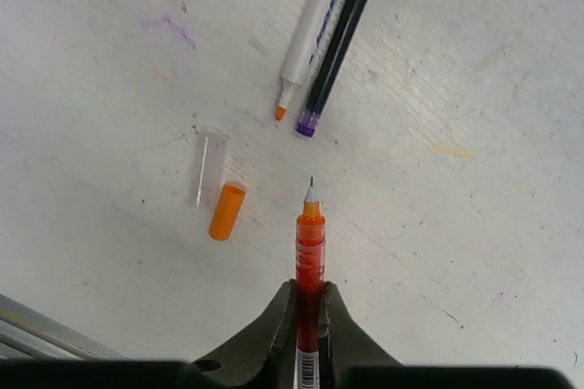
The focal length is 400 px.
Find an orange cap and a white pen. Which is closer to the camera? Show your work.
Orange cap: pixel (226, 211), depth ~ 22.1 cm
White pen: pixel (307, 43), depth ~ 18.8 cm
Compare the depths: 18.8 < 22.1
Closer to the camera: white pen
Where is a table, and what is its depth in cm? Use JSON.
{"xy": [491, 150], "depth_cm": 22.7}
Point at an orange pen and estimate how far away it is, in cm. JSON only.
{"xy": [310, 238], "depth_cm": 13.3}
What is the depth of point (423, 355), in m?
0.284
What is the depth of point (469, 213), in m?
0.242
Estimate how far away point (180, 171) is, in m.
0.219
